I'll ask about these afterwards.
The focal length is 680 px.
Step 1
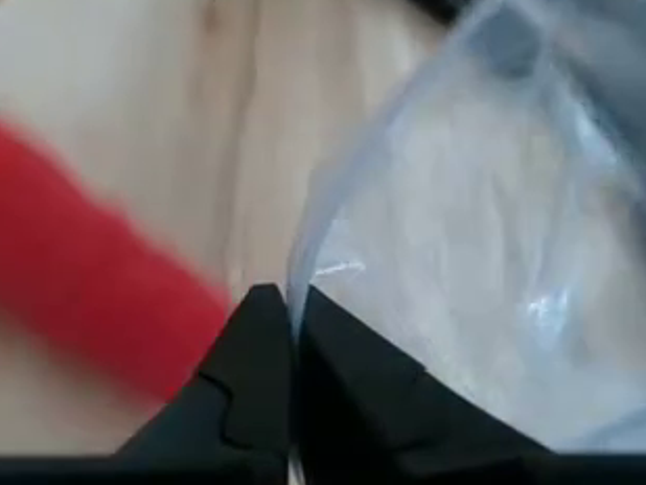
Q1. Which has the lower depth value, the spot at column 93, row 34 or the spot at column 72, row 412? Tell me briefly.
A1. The spot at column 72, row 412 is the nearer one.

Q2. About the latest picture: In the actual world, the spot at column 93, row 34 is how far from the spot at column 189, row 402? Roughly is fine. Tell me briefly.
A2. Estimated: 26 centimeters.

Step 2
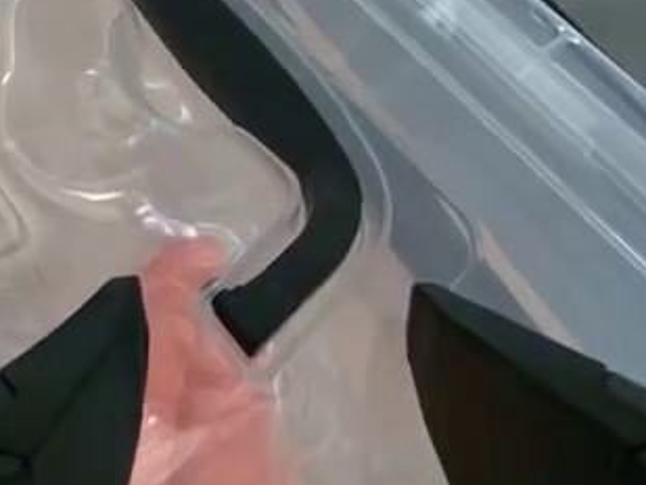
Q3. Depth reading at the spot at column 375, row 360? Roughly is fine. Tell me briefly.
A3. Around 27 centimeters.

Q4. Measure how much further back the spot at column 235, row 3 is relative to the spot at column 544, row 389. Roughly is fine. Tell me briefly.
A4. It's 24 centimeters farther away.

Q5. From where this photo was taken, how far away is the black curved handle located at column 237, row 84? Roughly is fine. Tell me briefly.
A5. 30 centimeters from the camera.

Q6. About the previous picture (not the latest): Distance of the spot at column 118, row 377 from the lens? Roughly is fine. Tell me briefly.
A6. Maybe 22 centimeters.

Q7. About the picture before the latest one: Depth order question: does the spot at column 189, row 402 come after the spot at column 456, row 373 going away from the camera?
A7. No.

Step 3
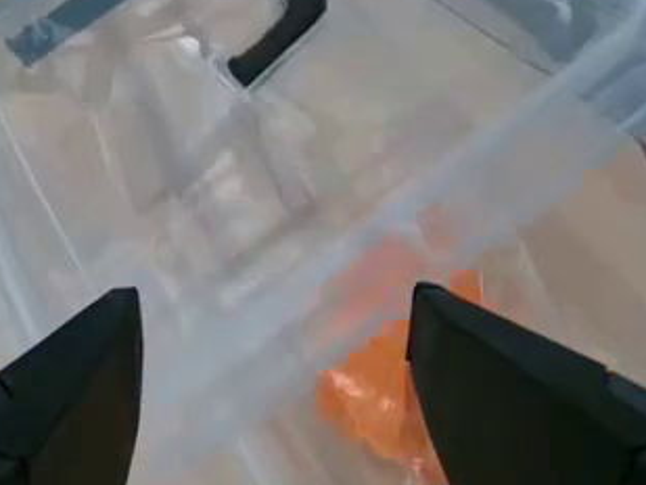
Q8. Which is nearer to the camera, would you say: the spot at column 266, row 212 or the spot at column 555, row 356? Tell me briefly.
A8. The spot at column 555, row 356 sits closer.

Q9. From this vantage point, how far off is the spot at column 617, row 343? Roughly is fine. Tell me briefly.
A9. Close to 29 centimeters.

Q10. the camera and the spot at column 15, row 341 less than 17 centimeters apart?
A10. No.

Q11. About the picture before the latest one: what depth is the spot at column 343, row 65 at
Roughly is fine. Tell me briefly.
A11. Roughly 32 centimeters from the viewpoint.

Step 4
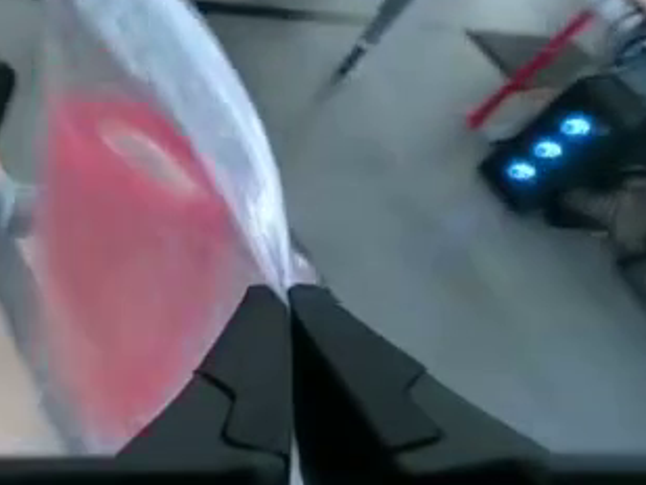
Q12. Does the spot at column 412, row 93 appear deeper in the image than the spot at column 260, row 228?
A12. Yes.

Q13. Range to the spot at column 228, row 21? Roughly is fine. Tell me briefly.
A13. Looks like 228 centimeters.

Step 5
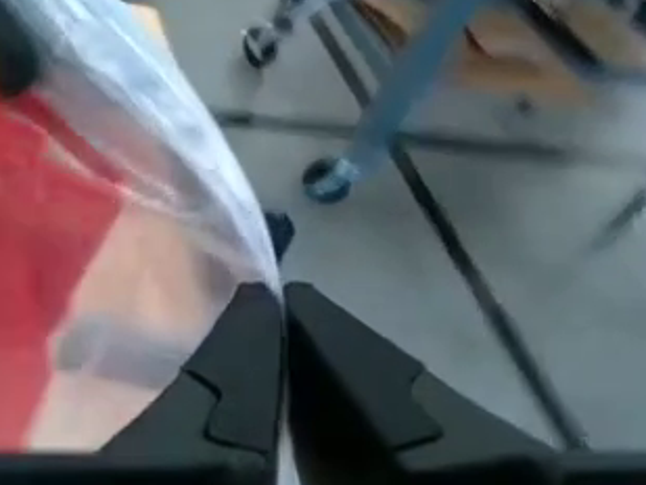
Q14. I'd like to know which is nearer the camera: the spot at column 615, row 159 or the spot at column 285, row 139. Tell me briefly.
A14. Looks like the spot at column 285, row 139.

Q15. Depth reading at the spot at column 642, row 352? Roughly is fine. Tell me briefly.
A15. Maybe 200 centimeters.

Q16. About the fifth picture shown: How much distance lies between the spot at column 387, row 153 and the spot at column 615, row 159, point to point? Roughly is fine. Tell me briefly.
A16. 109 centimeters or so.

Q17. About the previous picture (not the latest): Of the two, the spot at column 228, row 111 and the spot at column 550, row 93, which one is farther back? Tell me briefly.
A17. The spot at column 550, row 93 is the more distant one.

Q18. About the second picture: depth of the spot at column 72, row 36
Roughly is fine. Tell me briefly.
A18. Estimated at 28 centimeters.

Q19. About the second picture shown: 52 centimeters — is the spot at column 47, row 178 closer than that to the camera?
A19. Yes.

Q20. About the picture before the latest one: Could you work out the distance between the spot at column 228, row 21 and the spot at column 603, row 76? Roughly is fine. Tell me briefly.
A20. It comes to 138 centimeters.

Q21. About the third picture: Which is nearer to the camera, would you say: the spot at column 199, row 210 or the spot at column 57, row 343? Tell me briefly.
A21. The spot at column 57, row 343 is the nearer one.

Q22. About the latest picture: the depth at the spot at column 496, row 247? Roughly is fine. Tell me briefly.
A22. Roughly 205 centimeters from the viewpoint.

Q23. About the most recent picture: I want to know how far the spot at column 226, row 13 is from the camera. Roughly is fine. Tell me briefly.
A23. The camera is 235 centimeters from the spot at column 226, row 13.

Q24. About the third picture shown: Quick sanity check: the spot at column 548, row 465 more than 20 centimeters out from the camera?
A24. No.

